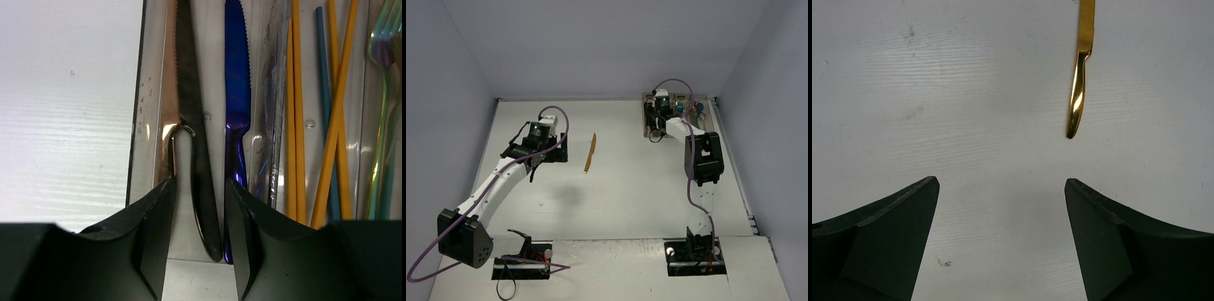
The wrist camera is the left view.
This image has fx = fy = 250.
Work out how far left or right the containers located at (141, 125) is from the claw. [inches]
left: 1.8 inches

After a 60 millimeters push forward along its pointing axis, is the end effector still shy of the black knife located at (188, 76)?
yep

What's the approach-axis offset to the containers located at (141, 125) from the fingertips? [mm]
59 millimeters

